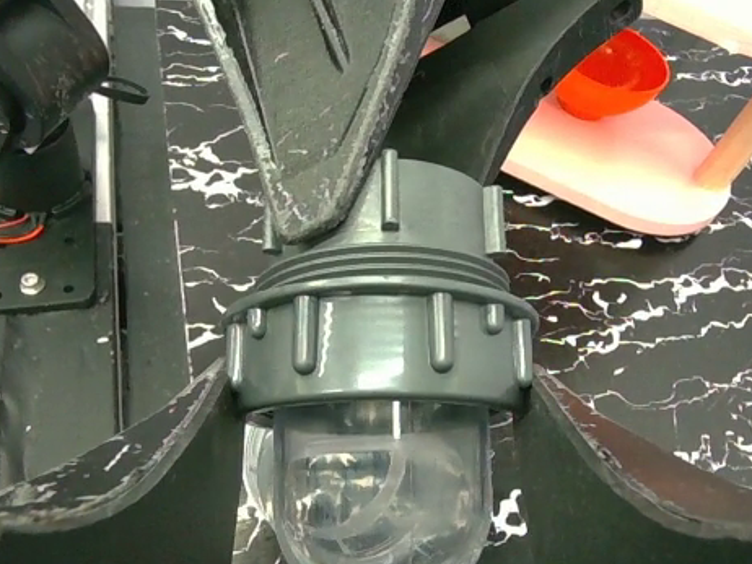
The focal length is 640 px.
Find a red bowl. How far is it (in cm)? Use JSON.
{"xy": [625, 72], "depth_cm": 57.5}
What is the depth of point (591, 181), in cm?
53.4
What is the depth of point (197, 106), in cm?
53.2
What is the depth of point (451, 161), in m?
0.179
